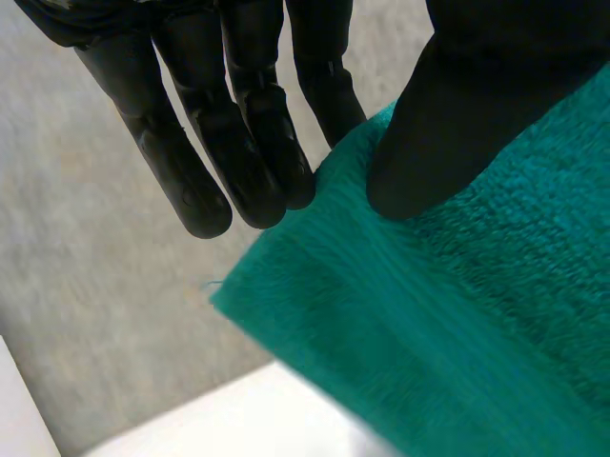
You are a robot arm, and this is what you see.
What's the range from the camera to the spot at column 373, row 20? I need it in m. 0.635 m
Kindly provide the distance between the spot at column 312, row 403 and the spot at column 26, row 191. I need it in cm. 49.4 cm
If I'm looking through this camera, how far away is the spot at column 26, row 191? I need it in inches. 20.9 in
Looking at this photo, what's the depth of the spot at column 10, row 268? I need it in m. 0.530 m
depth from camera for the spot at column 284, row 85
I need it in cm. 60.6 cm
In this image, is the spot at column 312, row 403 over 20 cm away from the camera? yes
